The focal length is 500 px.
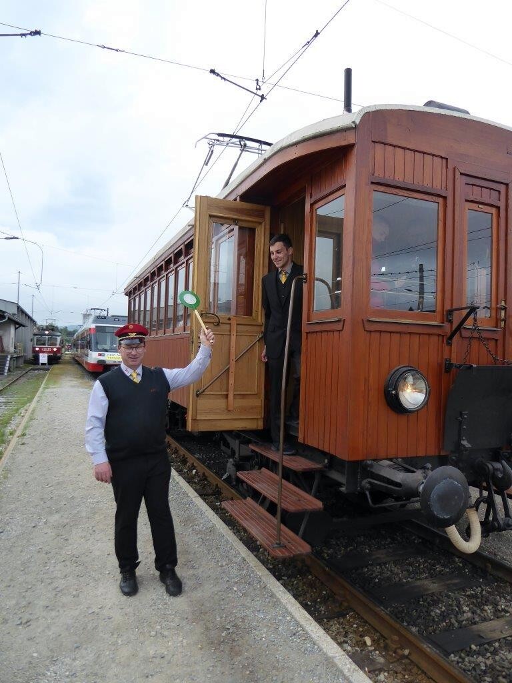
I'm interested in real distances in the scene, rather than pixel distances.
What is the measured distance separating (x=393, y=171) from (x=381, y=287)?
81 centimetres

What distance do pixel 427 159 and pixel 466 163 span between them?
35cm

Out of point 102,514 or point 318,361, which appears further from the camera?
point 102,514

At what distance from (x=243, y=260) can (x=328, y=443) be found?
2.32m

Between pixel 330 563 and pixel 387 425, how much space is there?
1216 millimetres

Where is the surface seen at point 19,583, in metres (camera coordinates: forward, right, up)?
(3.47, -1.65, -1.68)

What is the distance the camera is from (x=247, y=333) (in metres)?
5.09

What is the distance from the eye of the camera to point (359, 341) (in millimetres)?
3303

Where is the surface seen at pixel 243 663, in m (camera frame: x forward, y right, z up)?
(2.63, -0.07, -1.70)

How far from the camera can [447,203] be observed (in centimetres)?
362

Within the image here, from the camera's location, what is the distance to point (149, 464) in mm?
3328

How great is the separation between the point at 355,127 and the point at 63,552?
3869mm

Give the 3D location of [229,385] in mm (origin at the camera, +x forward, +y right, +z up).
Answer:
(4930, -267, -439)

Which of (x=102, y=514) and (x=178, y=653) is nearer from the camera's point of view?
(x=178, y=653)

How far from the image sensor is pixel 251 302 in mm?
5180

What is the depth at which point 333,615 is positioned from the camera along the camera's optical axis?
317cm

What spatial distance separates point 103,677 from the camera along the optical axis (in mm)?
2516

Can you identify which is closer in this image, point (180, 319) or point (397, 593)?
point (397, 593)

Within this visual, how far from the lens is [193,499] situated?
5.01m

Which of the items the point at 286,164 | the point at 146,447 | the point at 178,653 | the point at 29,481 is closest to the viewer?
the point at 178,653

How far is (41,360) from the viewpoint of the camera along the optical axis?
1320 inches

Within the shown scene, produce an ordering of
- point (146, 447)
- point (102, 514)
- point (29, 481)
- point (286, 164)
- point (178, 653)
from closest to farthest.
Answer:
point (178, 653) < point (146, 447) < point (286, 164) < point (102, 514) < point (29, 481)

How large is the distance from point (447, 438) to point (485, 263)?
139cm
